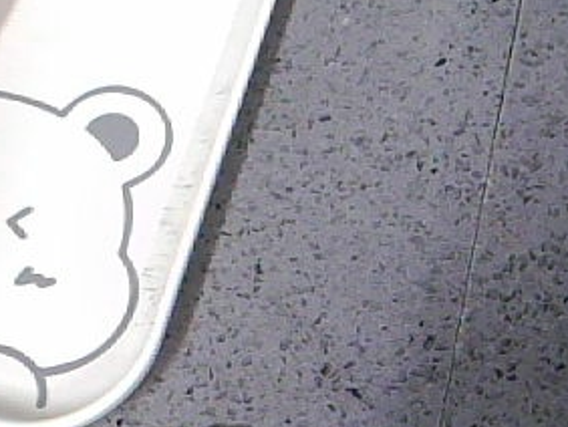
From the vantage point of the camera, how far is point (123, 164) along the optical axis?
283mm

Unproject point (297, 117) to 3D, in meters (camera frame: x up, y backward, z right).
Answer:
(0.028, -0.293, 0.004)

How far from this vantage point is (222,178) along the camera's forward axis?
0.283 metres

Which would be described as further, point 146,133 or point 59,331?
point 146,133

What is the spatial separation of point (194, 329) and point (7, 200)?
0.218ft

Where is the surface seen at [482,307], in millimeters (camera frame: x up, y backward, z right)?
(-25, -266, 52)

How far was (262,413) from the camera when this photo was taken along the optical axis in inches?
9.87

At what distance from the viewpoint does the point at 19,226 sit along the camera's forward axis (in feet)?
0.894

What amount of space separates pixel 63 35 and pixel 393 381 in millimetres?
146

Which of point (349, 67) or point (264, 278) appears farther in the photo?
point (349, 67)

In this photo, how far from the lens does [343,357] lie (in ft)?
0.847

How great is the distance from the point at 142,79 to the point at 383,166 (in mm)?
77

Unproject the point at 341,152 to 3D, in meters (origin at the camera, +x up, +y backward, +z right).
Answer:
(0.018, -0.288, 0.017)

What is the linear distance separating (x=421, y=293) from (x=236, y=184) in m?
0.060

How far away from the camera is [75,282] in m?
0.265

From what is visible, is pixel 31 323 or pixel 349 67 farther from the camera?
pixel 349 67

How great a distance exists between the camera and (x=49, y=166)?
28.2 centimetres

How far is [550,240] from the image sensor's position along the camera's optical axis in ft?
0.903

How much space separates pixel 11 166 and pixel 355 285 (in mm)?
104

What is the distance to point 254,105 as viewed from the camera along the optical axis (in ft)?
0.968

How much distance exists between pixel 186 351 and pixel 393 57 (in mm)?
111
